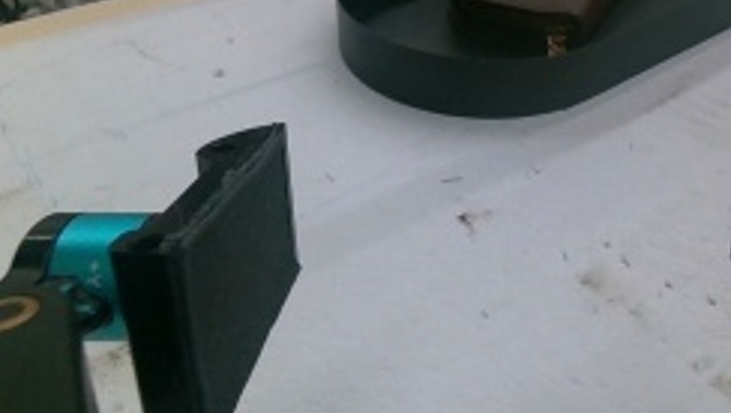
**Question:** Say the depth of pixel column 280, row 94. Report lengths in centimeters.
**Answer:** 31.1 cm

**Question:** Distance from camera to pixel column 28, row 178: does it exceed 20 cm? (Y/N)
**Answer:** Y

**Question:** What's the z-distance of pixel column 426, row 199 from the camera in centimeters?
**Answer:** 24.9 cm

